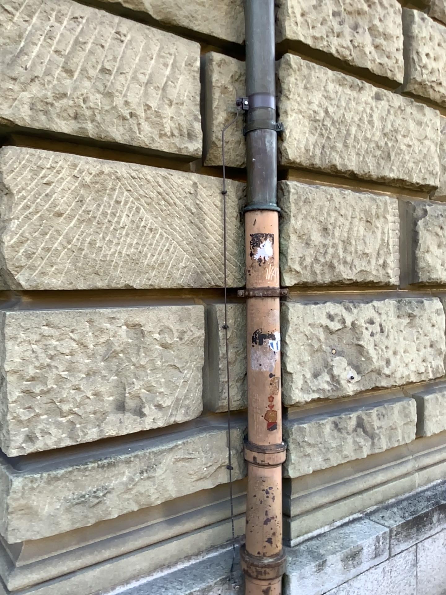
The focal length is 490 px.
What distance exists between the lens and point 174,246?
1840 millimetres

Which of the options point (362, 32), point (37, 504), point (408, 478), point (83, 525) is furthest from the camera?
point (408, 478)

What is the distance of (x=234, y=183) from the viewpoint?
79.1 inches

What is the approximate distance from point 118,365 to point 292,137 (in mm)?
1152

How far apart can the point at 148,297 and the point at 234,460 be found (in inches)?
29.9

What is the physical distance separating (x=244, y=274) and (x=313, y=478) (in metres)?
0.95

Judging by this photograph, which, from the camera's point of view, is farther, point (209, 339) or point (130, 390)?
point (209, 339)

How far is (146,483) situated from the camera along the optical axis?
1725 mm

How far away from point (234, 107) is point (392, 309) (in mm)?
1200

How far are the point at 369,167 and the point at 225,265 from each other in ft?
2.93

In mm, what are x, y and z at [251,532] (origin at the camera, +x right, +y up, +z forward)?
(105, -874, 1780)

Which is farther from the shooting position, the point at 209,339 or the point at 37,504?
the point at 209,339

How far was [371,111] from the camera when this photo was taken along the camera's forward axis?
7.64 feet

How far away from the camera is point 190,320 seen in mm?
1897

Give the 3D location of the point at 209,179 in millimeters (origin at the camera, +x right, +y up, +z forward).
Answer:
(-51, 443, 1942)

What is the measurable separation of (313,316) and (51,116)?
125 cm

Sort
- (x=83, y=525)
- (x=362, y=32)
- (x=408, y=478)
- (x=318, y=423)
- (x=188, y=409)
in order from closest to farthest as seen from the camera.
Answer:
1. (x=83, y=525)
2. (x=188, y=409)
3. (x=318, y=423)
4. (x=362, y=32)
5. (x=408, y=478)

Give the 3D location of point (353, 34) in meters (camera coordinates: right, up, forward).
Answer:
(0.61, 1.19, 2.28)

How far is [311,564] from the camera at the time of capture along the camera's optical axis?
189 cm

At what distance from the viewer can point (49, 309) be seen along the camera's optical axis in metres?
1.64

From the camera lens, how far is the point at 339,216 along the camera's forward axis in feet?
7.15

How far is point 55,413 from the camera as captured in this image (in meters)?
1.58

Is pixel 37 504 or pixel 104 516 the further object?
pixel 104 516
